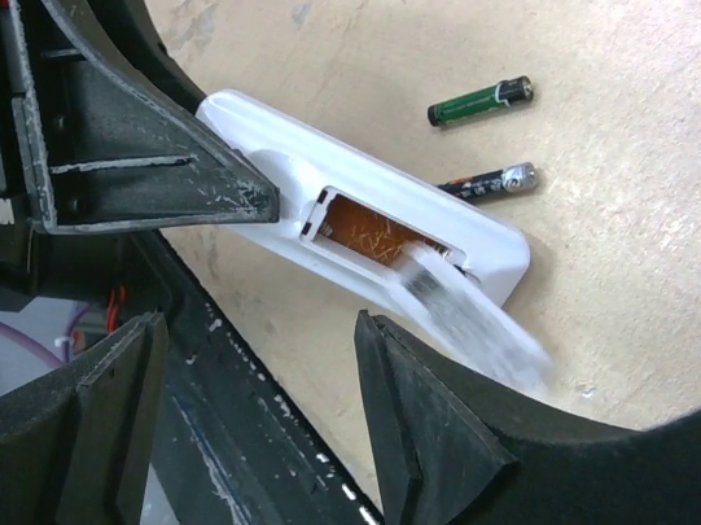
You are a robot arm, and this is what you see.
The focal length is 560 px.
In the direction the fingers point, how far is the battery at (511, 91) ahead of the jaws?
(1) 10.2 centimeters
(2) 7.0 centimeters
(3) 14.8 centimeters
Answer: (1)
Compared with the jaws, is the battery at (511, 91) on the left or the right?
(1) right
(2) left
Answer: (1)
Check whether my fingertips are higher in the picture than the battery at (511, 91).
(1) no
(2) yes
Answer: (1)
